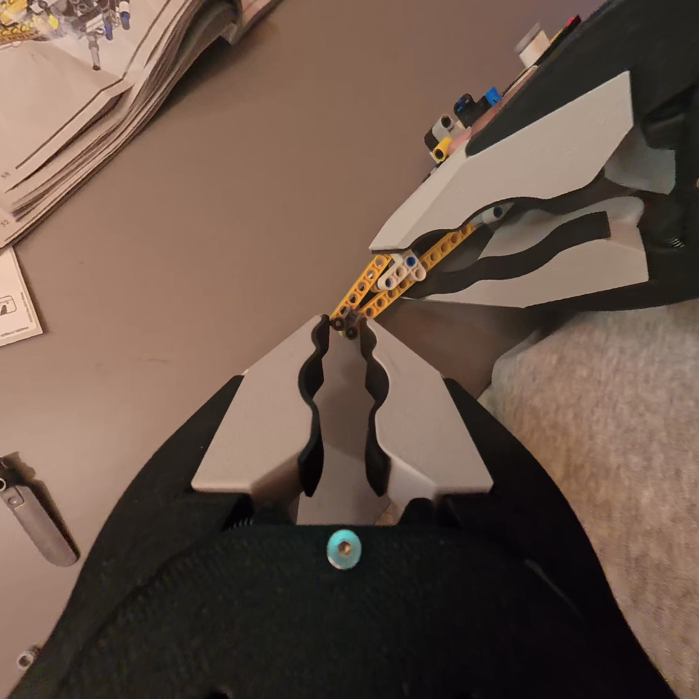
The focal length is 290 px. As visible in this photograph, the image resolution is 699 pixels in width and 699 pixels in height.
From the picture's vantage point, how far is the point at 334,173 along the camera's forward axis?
0.18 meters

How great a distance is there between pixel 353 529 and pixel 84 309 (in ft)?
0.60

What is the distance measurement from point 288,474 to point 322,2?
0.920 feet

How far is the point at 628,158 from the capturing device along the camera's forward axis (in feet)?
0.33

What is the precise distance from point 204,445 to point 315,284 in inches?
4.86

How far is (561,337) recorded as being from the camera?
15.9 centimetres

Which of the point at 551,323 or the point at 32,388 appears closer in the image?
the point at 32,388

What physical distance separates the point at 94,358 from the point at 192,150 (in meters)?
0.13

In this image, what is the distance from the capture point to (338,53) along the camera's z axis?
0.19 m

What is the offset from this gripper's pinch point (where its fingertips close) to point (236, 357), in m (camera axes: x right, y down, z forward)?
(-0.065, 0.019, 0.014)

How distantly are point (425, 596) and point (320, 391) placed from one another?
133 mm

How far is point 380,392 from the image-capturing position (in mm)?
105

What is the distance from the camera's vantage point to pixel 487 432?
7.6cm

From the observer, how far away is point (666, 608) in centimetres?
8.7

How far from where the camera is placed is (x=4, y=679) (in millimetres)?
139

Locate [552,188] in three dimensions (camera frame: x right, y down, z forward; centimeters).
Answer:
(6.7, -5.3, 9.6)

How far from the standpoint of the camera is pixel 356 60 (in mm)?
191

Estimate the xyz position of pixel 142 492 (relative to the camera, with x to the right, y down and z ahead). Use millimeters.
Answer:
(-44, 30, 62)

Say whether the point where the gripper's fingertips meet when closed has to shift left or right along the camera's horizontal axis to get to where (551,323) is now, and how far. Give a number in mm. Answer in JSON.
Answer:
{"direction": "right", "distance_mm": 137}

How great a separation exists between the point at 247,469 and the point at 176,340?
4.87 inches

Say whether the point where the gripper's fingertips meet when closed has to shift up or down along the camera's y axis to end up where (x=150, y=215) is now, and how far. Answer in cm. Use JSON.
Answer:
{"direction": "up", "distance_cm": 6.0}

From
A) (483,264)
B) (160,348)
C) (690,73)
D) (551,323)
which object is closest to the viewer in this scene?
(690,73)

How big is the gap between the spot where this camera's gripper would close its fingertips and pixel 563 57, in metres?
0.11

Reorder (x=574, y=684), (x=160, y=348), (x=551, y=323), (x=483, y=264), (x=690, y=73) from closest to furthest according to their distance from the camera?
(x=574, y=684) < (x=690, y=73) < (x=483, y=264) < (x=160, y=348) < (x=551, y=323)

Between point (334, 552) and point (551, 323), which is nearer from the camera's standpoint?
point (334, 552)

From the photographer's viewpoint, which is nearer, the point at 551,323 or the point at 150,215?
the point at 150,215

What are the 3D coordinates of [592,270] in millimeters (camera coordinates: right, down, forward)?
(92, -30, 111)
